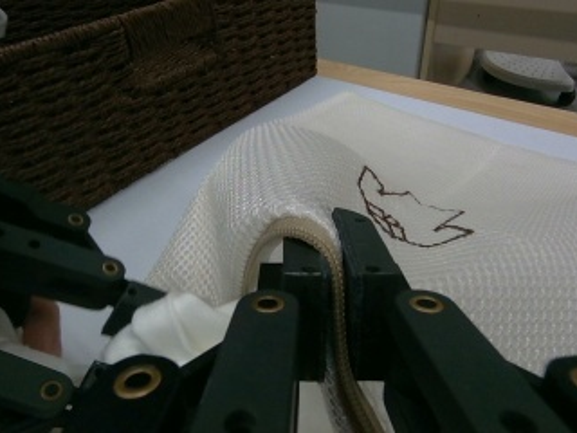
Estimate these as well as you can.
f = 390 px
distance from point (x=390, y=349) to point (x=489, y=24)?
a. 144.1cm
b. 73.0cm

a

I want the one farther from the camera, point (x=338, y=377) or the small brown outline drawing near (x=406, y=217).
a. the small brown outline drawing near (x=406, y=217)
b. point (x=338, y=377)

a

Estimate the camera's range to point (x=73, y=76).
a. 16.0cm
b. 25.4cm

b

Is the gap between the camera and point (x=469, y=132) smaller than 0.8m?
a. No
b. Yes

b

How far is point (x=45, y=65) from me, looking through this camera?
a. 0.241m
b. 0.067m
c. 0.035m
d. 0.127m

a

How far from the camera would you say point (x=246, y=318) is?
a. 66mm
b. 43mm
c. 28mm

a

